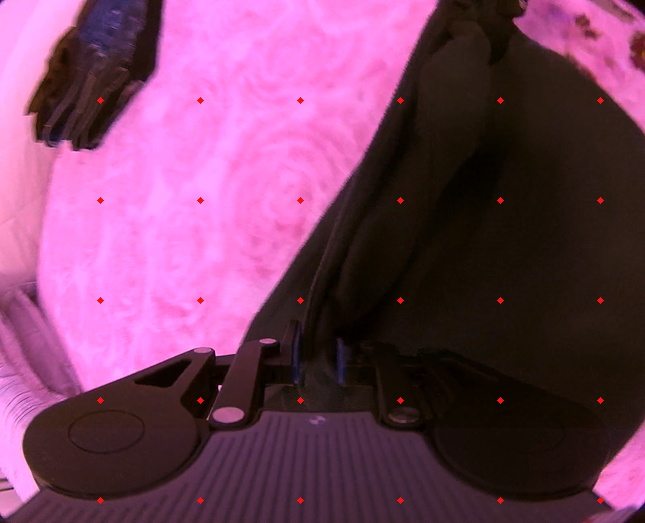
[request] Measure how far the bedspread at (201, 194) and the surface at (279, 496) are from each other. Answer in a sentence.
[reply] The distance separating the bedspread at (201, 194) and the surface at (279, 496) is roughly 25.0 centimeters.
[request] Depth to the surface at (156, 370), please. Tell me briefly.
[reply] The surface at (156, 370) is at a depth of 7.3 centimeters.
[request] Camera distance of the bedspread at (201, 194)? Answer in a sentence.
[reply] The bedspread at (201, 194) appears at a camera distance of 24.6 centimeters.
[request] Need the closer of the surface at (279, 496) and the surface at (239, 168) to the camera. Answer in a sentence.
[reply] Between the surface at (279, 496) and the surface at (239, 168), the lens is nearest to the surface at (279, 496).
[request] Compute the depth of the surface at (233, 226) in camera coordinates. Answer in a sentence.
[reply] The distance from the camera to the surface at (233, 226) is 22.7 centimeters.
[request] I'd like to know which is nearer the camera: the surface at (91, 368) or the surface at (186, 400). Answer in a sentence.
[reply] Of the surface at (91, 368) and the surface at (186, 400), the shallower in depth is the surface at (186, 400).
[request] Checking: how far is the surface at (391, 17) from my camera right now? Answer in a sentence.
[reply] In this image, the depth of the surface at (391, 17) is roughly 16.4 centimeters.
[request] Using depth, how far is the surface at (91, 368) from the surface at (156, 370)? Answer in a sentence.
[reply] The Euclidean distance from the surface at (91, 368) to the surface at (156, 370) measures 47.9 centimeters.
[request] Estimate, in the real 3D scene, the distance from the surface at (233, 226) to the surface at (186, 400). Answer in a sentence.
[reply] The actual distance between the surface at (233, 226) and the surface at (186, 400) is close to 17.8 centimeters.
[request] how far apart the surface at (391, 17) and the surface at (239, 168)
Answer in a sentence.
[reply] The 3D distance between the surface at (391, 17) and the surface at (239, 168) comes to 17.2 centimeters.
